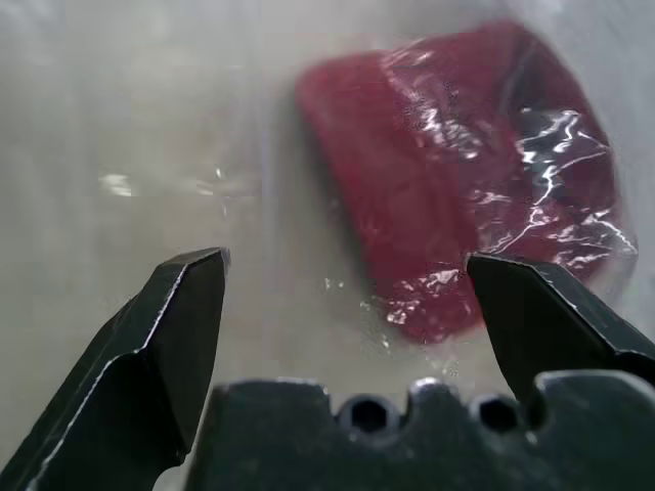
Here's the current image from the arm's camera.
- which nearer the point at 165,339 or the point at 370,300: the point at 165,339
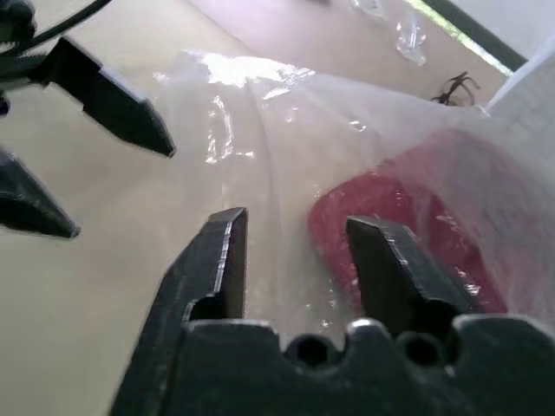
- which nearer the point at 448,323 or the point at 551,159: the point at 448,323
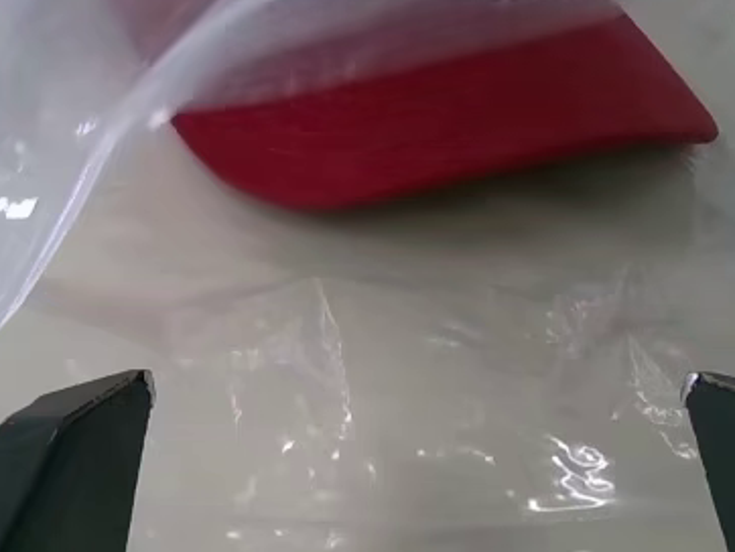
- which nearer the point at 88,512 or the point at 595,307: the point at 88,512
